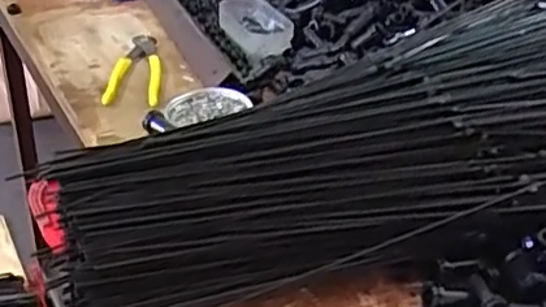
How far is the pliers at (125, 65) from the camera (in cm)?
88.6
